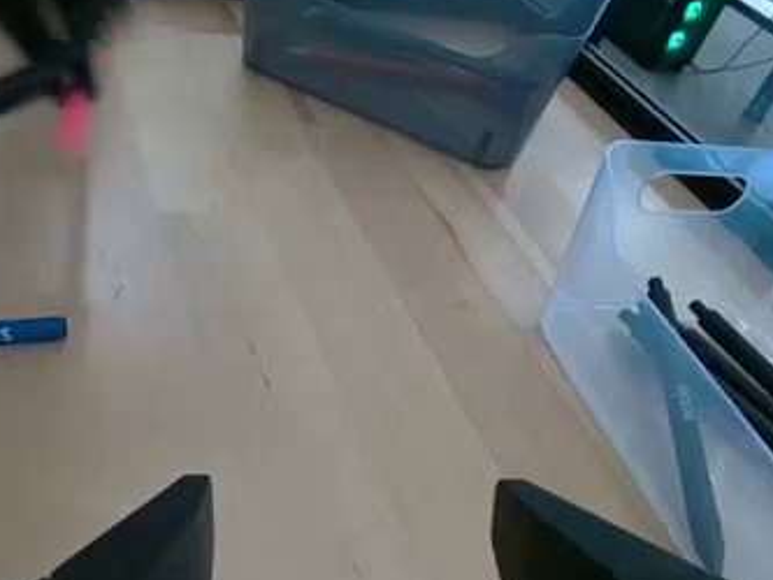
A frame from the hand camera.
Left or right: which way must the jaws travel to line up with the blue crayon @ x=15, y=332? Left.
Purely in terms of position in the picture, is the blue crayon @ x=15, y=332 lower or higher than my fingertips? Higher.
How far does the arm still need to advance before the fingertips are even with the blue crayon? 6.4 in.
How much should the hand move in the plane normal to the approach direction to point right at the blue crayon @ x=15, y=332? 4.4 in left and 0.9 in down.
